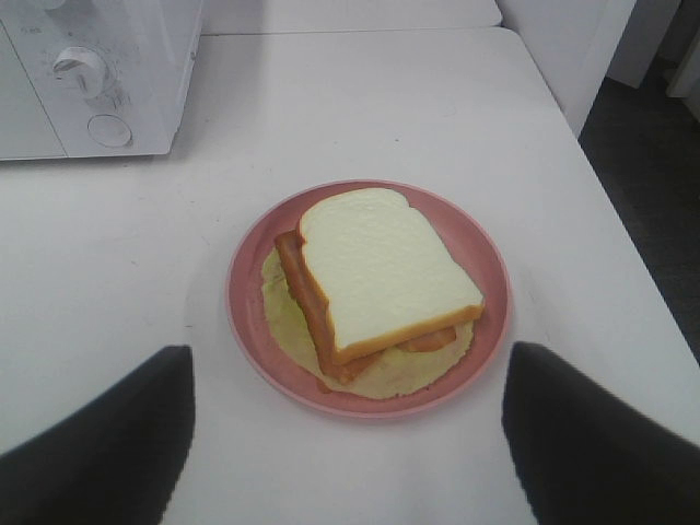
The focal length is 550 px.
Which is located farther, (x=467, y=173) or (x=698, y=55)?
(x=698, y=55)

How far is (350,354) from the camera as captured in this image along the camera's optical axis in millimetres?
347

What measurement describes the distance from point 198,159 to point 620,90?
5.935 ft

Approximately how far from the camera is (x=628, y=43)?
5.979ft

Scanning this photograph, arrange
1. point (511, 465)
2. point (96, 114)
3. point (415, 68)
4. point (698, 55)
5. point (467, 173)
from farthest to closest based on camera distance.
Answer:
point (698, 55) > point (415, 68) > point (467, 173) > point (96, 114) > point (511, 465)

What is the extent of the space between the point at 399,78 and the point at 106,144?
0.33 meters

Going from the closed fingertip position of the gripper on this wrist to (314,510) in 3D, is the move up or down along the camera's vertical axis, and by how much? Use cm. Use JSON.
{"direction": "down", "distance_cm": 12.8}

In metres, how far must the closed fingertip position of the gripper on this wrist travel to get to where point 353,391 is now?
0.25

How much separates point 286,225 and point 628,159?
5.033ft

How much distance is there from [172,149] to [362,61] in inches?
9.98

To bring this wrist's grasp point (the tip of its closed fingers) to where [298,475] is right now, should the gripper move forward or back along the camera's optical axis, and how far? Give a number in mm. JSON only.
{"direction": "forward", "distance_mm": 219}

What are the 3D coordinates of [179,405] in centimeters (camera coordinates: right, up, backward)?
(-3.3, -3.2, -10.8)

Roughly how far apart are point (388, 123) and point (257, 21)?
266 millimetres

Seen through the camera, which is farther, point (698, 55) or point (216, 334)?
point (698, 55)

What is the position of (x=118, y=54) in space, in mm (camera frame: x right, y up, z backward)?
(-182, 147, -434)

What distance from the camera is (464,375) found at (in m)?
0.36

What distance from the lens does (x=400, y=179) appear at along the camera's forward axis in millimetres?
519

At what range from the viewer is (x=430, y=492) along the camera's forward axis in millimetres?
333

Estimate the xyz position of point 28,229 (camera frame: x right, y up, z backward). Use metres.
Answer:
(-0.275, 0.010, -0.473)

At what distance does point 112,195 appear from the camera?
1.643 feet

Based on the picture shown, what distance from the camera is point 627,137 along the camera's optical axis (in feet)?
5.71

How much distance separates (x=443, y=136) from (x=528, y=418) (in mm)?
481

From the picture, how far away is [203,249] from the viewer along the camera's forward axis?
45.9 cm

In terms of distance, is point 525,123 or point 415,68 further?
point 415,68

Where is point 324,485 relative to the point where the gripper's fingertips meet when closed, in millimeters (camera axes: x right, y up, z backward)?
(-16, -118, -215)

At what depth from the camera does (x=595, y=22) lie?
0.53 m

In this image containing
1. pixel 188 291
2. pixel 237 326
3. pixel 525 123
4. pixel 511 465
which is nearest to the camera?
pixel 511 465
